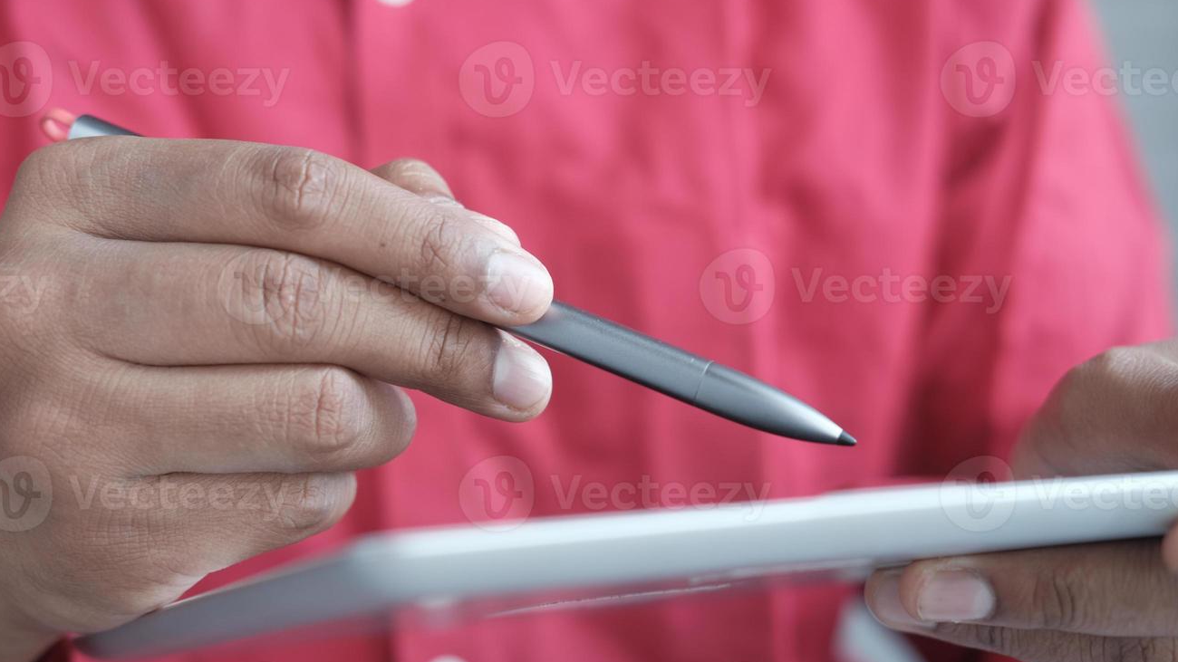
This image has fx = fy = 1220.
<question>please estimate depth for the stylus pen
Measure in m. Round it. Tell me briefly.</question>
<answer>The stylus pen sits 0.19 meters from the camera.</answer>
<question>Measure longest side of the stylus pen. Measure in m. Round it. Tell me briefly.</question>
<answer>Physically, the stylus pen is about 0.14 meters in length.</answer>
